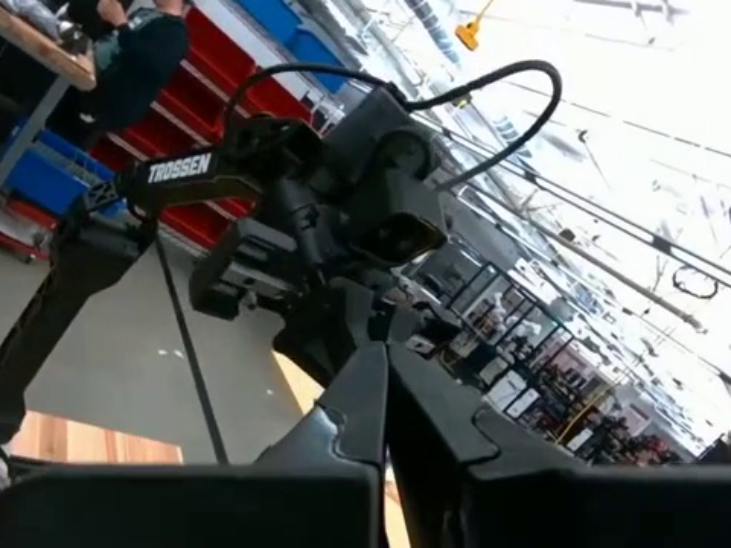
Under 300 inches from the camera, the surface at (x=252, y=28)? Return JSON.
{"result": true}

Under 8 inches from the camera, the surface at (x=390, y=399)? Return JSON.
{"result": true}

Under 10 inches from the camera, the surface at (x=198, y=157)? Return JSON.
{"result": false}

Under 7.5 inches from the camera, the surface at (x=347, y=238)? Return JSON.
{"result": false}

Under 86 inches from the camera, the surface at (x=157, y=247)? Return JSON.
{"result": false}

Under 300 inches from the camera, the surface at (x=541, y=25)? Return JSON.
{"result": true}

